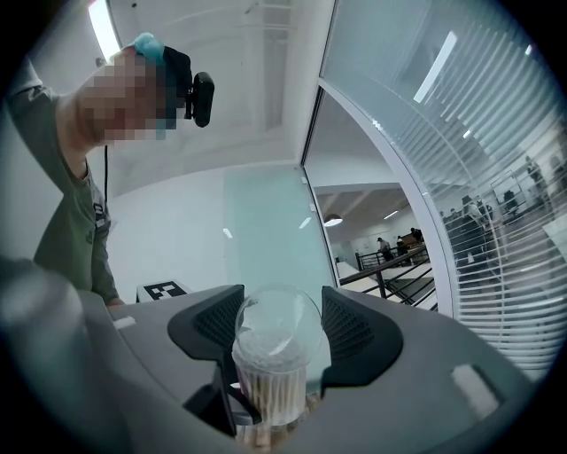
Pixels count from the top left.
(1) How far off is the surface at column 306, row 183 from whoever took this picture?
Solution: 140.6 centimeters
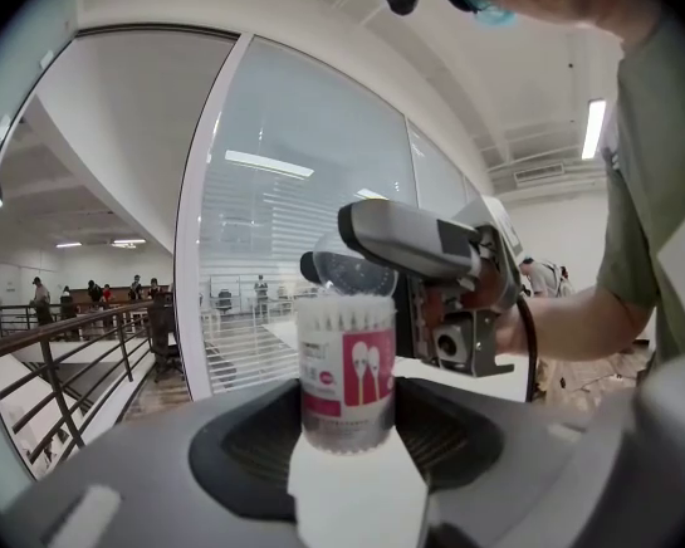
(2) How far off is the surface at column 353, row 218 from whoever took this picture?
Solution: 8.2 centimeters
